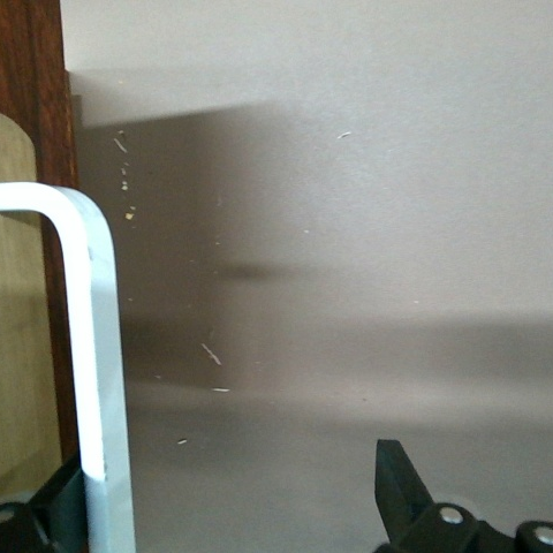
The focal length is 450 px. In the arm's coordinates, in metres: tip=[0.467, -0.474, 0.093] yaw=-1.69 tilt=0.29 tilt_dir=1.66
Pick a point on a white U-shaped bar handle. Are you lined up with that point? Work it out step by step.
White U-shaped bar handle: at (80, 224)
Where the gripper would land: (306, 362)
Offset right in the image ≈ -0.029 m
Offset up in the image ≈ 0.084 m
Image right, in the arm's axes = (cos(yaw), sin(yaw)) = (cos(-1.69), sin(-1.69)) = (-0.119, -0.993)
Image up, in the arm's axes = (-sin(yaw), cos(yaw)) = (0.993, -0.119)
Move = offset right × image right + offset up × image up = -0.029 × (-0.119, -0.993) + 0.084 × (0.993, -0.119) = (0.087, 0.019) m
Goal = tip + move = (0.467, -0.474) + (0.087, 0.019) = (0.554, -0.455) m
Distance to move = √(0.087² + 0.019²) = 0.089 m
Lined up (within 0.02 m)? 0.089 ≥ 0.02, so no
